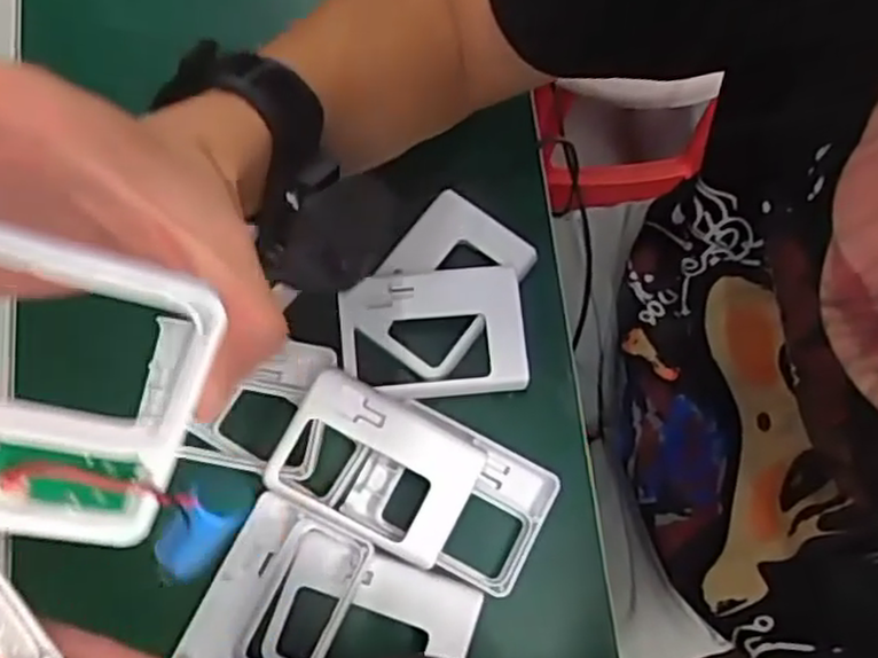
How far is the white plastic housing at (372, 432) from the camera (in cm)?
39.2
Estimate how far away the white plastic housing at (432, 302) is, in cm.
41.7
